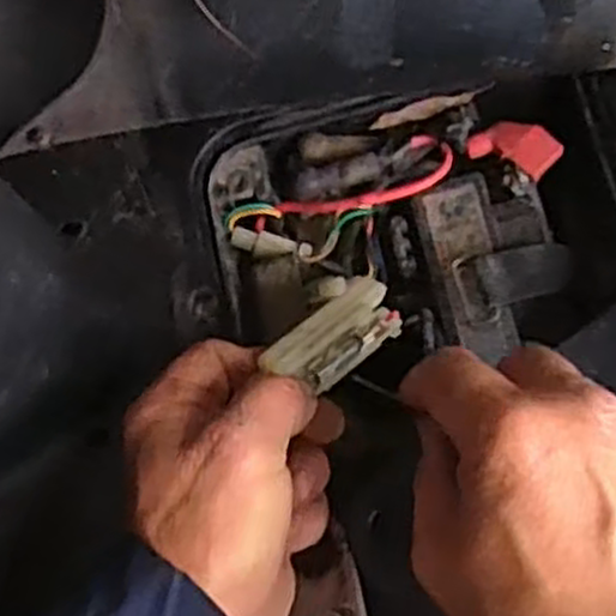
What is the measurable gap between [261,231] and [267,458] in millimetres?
169

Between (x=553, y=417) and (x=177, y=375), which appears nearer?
(x=553, y=417)

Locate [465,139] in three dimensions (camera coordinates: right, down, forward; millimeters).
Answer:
(74, -79, 438)

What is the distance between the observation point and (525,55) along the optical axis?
0.37 metres

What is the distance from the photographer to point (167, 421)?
1.088 feet

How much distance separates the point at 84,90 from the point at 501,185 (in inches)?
7.50

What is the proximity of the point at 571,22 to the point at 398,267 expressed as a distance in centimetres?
13.6

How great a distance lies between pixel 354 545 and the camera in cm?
38.5

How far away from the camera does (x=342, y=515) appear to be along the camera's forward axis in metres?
0.39

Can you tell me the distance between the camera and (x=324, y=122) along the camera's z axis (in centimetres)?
45.5

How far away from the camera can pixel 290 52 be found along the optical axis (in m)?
0.38

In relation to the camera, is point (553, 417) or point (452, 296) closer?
point (553, 417)

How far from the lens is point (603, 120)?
0.42 meters

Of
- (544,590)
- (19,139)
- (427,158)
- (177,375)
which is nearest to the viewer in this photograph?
(544,590)

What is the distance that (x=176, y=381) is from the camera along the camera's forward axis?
1.151 ft

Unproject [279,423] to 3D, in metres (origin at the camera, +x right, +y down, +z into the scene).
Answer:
(-0.010, 0.040, 0.322)

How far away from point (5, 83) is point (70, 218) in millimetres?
76

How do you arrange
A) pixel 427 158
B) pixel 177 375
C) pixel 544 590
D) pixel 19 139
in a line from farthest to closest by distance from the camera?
pixel 427 158
pixel 19 139
pixel 177 375
pixel 544 590

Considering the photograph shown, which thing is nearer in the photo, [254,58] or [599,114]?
[254,58]

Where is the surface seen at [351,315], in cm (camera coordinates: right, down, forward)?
(1.7, 0.3, 37.0)

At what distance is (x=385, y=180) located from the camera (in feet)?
1.49

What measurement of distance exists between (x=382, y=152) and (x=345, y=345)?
0.378 ft

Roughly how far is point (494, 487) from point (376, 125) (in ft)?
0.79
